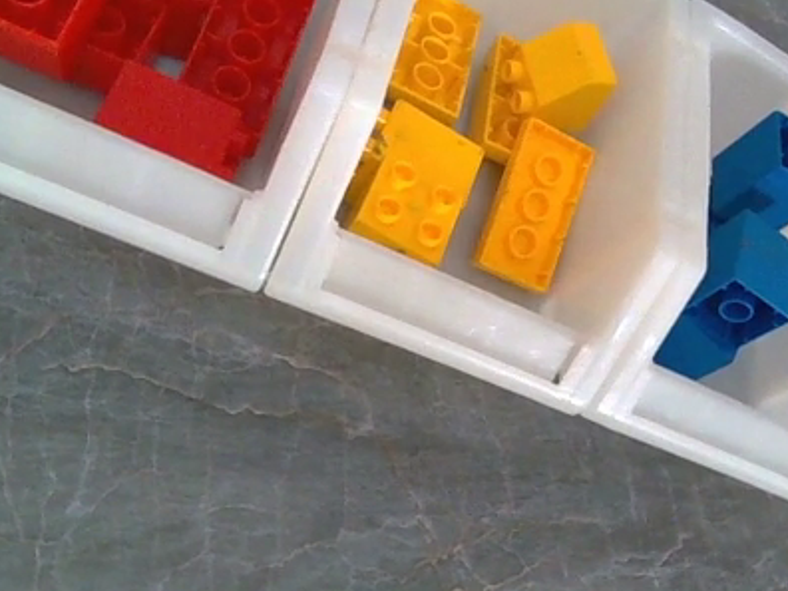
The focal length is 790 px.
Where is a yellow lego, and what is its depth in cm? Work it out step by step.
Location: (544, 180)
Endpoints: (508, 281), (561, 133)
Size in the image = sqrt((561 - 508)^2 + (281 - 133)^2) = 157 px
Real size: about 6.6 cm
Distance = focal length * real size / size in the image = 790 * 6.6 / 157 = 33.2 cm
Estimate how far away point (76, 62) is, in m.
0.245
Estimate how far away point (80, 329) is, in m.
0.244
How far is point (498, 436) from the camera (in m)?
0.299
